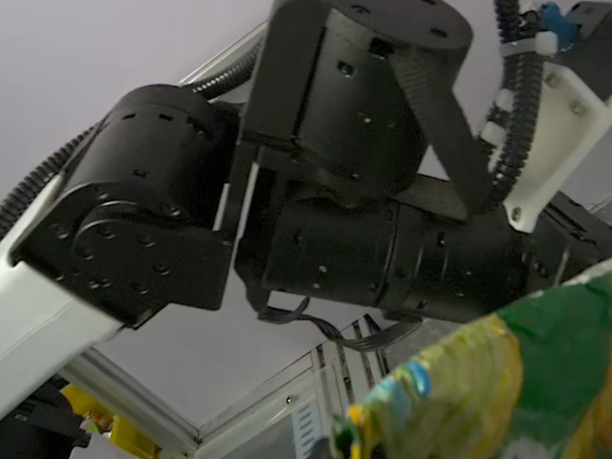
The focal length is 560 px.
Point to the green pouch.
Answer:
(573, 404)

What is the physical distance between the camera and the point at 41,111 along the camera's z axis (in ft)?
1.836

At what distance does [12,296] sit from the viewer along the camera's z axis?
0.742 feet

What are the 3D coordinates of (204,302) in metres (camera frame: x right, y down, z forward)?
(-0.037, 0.024, 0.217)

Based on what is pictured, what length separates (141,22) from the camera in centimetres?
52.2

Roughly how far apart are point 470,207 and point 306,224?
0.190ft

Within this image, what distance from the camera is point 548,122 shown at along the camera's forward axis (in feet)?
0.726

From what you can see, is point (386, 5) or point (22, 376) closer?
point (386, 5)

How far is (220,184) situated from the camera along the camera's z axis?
22.1 cm

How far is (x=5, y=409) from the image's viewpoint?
0.272m

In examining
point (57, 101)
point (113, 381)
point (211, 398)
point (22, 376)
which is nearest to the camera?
point (22, 376)

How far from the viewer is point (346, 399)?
0.712 m

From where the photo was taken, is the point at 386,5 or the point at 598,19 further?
the point at 598,19

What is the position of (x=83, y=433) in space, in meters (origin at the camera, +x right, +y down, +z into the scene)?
(-0.142, 0.119, 0.391)

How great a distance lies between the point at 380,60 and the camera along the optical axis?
16.5 centimetres

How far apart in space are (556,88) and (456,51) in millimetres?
73

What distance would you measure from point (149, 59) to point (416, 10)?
0.416 meters

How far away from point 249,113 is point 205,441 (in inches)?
28.31
